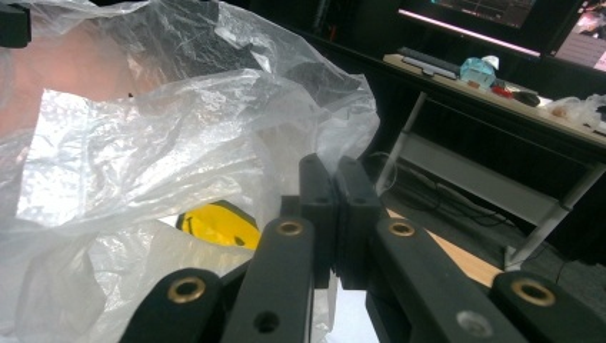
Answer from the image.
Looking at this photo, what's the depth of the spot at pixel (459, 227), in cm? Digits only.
167.9
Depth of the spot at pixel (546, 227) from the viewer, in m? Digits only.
1.354
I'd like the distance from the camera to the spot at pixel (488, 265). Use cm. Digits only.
40.3
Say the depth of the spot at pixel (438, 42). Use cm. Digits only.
153.8
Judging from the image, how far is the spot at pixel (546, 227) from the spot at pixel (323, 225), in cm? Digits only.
167.7
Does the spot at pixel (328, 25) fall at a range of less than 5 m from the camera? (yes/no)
Yes
